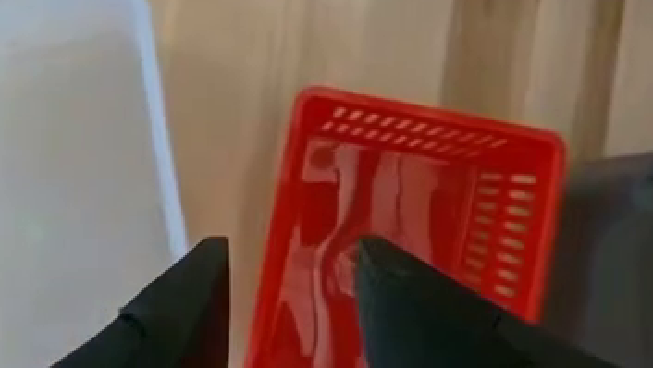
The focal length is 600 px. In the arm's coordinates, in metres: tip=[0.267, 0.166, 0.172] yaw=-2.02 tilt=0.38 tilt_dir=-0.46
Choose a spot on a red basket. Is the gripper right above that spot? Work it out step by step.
Red basket: pixel (435, 178)
Going straight down, the gripper lands at: (265, 212)
Error right in the picture ≈ 0.084 m
Error up in the picture ≈ 0.016 m
Picture right, in the arm's axes = (cos(yaw), sin(yaw)) = (cos(-2.02), sin(-2.02)) = (-0.434, -0.901)
Picture up, in the arm's axes = (-sin(yaw), cos(yaw)) = (0.901, -0.434)
Move = error right × picture right + error up × picture up = 0.084 × (-0.434, -0.901) + 0.016 × (0.901, -0.434) = (-0.022, -0.083) m
Target = tip + move = (0.267, 0.166) + (-0.022, -0.083) = (0.245, 0.083) m
Distance to move = √((-0.022)² + (-0.083)²) = 0.086 m
Lined up (within 0.02 m)? 0.086 ≥ 0.02, so no
